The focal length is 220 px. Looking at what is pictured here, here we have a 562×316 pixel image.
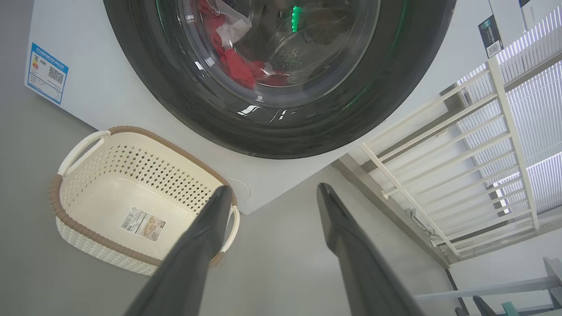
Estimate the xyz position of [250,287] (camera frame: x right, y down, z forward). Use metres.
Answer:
(-0.089, 0.341, 0.607)

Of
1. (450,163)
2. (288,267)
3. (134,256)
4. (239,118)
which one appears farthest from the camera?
(450,163)

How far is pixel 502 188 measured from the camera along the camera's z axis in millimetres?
1581

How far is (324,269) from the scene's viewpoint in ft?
3.042

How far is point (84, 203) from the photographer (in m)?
0.407

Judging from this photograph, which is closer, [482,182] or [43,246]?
[43,246]

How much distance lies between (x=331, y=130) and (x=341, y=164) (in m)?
1.129

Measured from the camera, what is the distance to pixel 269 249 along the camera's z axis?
745 mm

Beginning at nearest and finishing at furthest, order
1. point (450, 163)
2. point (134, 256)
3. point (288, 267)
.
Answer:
1. point (134, 256)
2. point (288, 267)
3. point (450, 163)

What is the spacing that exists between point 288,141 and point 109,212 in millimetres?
399

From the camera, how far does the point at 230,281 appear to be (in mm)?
570

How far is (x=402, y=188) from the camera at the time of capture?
1.677 meters

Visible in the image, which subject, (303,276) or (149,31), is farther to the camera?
(303,276)

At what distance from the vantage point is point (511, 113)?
1.216 m

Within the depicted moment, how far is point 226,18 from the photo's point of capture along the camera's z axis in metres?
0.396

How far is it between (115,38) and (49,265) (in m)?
0.394

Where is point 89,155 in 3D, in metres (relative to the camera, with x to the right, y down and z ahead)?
(-0.316, -0.021, 0.340)

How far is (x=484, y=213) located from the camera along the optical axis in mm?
1799

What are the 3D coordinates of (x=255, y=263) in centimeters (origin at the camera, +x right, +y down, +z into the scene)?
(-8.2, 29.9, 66.5)

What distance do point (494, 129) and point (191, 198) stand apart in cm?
181.4

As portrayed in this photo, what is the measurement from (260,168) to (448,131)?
1.486m

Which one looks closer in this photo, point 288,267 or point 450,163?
point 288,267

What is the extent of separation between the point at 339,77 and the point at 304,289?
0.720 metres
